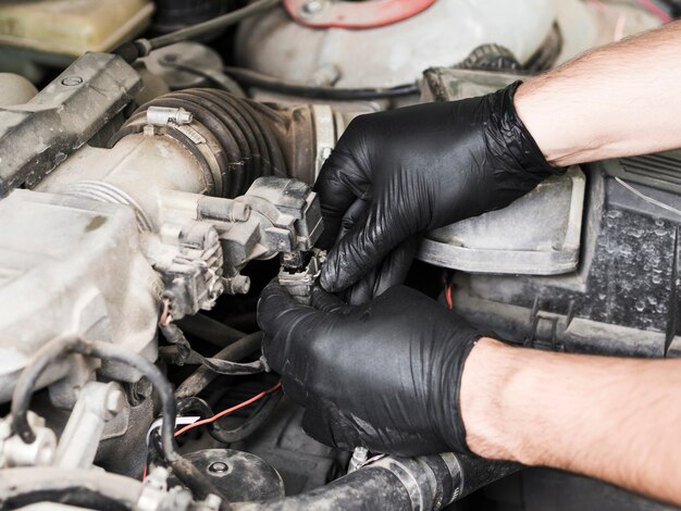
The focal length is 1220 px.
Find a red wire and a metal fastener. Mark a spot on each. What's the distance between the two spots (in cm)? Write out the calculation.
Red wire: at (221, 415), depth ≈ 94.4 cm
Metal fastener: at (168, 115), depth ≈ 95.7 cm
Difference across the image ≈ 23.8 cm
Depth difference = 95.7 − 94.4 = 1.3 cm
Distance = √(difference across the image² + depth difference²) = √(23.8² + 1.3²) = 23.8 cm
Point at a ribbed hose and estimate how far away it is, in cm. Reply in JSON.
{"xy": [226, 131], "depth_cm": 99.3}
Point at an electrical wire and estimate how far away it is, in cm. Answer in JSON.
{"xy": [122, 358], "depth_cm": 78.4}
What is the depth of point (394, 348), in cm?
88.9
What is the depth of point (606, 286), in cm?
100.9
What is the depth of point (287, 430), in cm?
99.4
